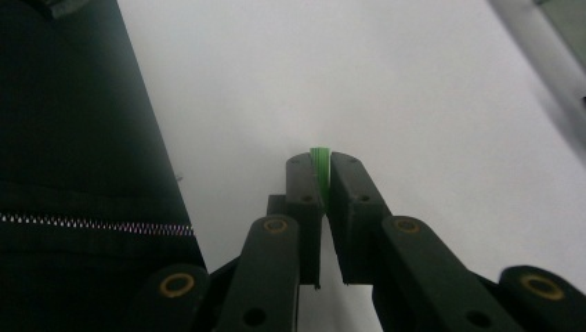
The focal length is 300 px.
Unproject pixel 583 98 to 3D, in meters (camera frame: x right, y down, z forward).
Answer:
(0.114, -0.026, 0.118)

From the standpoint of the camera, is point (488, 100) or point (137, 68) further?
point (137, 68)

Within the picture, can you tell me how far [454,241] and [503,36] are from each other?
0.301ft

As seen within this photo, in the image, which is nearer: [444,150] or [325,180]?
[325,180]

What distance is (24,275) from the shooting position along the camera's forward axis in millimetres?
133

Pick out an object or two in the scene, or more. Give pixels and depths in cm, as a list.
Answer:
- dark zippered sleeve (75, 208): 13.9 cm

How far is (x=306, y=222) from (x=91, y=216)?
114 millimetres

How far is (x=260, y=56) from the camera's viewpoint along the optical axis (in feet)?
0.469

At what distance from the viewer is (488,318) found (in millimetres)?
45

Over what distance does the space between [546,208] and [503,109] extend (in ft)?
0.139

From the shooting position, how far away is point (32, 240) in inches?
5.26

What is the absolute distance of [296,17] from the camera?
144 millimetres

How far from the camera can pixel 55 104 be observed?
15.4cm

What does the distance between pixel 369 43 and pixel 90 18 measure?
0.152 m

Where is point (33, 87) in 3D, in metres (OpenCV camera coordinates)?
(-0.135, -0.041, 0.156)

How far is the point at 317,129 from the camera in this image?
0.133m

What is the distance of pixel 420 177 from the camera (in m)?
0.124

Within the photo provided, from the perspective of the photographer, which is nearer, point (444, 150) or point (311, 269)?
point (311, 269)
